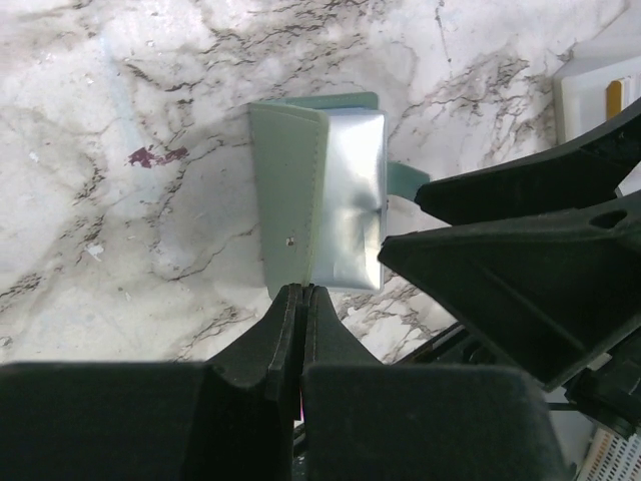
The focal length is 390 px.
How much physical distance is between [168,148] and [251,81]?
5.2 cm

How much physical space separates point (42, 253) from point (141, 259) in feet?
0.129

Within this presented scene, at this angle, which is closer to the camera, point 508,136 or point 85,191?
point 85,191

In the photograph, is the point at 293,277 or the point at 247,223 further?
the point at 247,223

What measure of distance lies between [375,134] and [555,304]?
108 millimetres

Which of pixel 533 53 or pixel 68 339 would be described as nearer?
pixel 68 339

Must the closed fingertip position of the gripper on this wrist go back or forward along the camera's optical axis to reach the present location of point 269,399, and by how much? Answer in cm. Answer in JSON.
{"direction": "back", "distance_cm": 9.6}

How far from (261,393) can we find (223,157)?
0.163m

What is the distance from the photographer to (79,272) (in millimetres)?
173

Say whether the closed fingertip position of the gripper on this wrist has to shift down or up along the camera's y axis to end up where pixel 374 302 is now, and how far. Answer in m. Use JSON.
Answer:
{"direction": "down", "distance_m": 0.023}

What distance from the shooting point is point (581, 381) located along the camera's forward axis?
35.1 cm

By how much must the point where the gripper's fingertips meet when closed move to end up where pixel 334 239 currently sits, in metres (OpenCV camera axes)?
(0.012, -0.022, 0.052)

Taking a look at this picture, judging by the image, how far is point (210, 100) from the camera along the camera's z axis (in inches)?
7.15

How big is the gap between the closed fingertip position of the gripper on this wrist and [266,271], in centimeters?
7.7

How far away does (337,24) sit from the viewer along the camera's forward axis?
205mm

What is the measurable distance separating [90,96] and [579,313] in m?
0.200

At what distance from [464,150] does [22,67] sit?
0.263 m

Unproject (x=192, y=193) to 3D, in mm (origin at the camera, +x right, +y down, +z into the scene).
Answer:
(-64, -25, 191)

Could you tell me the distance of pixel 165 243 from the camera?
191 millimetres

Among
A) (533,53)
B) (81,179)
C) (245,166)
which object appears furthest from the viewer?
(533,53)

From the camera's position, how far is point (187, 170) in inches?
7.32

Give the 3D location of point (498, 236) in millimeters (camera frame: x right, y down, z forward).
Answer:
(60, -3, 135)

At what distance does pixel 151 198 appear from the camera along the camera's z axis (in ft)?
0.593

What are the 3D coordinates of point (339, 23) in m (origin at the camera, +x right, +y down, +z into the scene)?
(0.008, -0.117, 0.206)

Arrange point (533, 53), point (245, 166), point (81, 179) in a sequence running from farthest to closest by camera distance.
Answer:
point (533, 53) > point (245, 166) > point (81, 179)

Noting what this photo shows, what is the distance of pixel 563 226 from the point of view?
0.123 metres

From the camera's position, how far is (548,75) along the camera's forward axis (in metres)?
0.325
